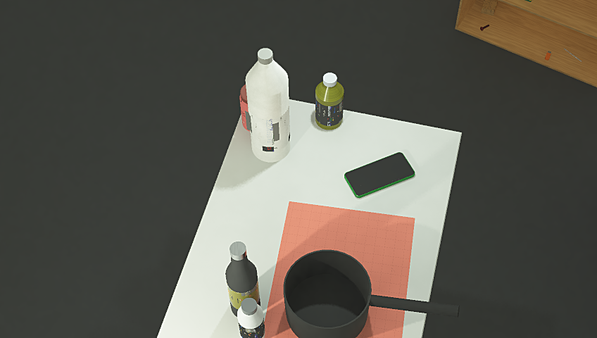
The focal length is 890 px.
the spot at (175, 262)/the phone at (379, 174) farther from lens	The spot at (175, 262).
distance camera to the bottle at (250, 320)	167 cm.
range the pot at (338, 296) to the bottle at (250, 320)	22 cm.
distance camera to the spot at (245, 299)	166 cm.
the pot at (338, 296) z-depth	180 cm.
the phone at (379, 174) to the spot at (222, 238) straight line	37 cm.
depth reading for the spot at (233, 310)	177 cm.
